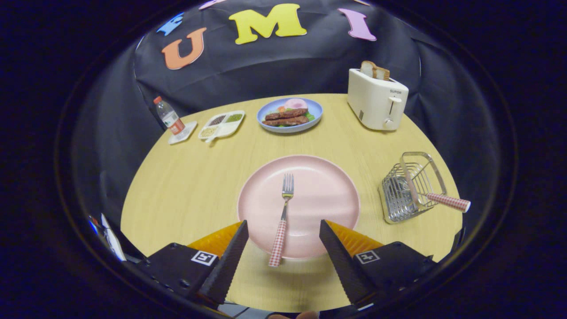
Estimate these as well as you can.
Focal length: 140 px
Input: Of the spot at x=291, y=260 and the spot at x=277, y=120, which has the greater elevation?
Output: spot at x=277, y=120
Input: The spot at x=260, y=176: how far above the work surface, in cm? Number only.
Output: 2.1
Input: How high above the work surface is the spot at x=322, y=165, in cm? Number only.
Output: 2.2
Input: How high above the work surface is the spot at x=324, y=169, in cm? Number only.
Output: 1.6
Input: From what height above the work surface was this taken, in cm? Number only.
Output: 23.8
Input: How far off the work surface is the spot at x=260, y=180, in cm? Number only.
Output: 1.5
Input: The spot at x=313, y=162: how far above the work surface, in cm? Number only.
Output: 2.1
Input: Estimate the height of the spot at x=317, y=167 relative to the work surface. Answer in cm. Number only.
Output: 1.5
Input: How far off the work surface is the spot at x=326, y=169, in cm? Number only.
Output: 1.8
